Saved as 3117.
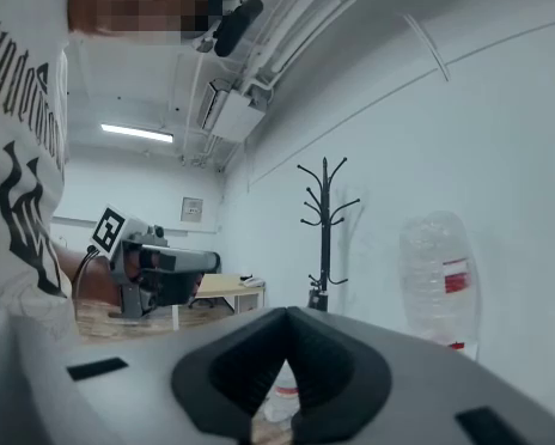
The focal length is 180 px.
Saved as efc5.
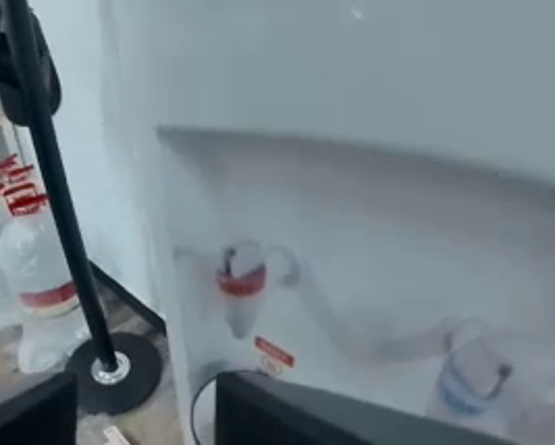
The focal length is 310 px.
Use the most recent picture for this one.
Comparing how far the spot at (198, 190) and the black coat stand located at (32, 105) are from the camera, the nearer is the spot at (198, 190).
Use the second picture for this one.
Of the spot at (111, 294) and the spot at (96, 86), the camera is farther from the spot at (111, 294).
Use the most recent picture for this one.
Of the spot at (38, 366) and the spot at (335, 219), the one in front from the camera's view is the spot at (335, 219).
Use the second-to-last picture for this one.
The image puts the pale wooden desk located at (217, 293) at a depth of 1.8 m.
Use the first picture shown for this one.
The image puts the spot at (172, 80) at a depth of 2.1 m.
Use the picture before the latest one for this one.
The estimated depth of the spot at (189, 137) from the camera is 3.2 m.
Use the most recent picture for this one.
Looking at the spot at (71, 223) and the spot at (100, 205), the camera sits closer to the spot at (71, 223).
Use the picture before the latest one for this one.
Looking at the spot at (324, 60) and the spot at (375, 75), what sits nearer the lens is the spot at (375, 75).
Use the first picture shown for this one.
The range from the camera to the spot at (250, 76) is 1.6 m.
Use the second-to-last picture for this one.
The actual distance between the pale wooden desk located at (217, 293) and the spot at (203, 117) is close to 2.4 m.
